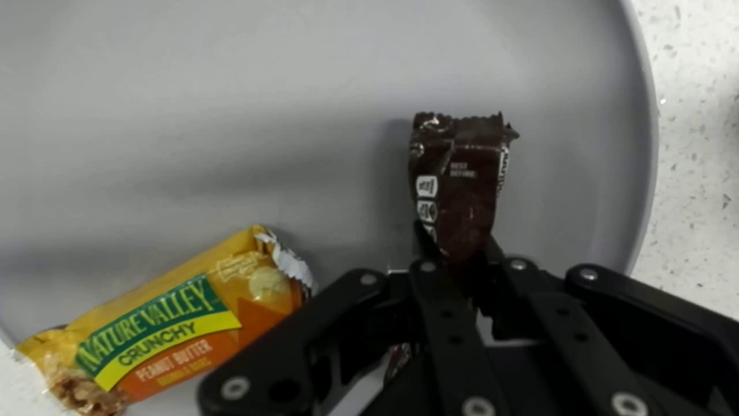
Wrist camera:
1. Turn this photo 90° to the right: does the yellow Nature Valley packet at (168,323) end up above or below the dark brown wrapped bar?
Above.
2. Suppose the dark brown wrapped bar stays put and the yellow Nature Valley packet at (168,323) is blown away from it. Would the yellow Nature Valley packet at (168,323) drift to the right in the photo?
No.
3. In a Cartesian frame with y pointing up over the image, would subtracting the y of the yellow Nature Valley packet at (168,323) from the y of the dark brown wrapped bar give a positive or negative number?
Positive.
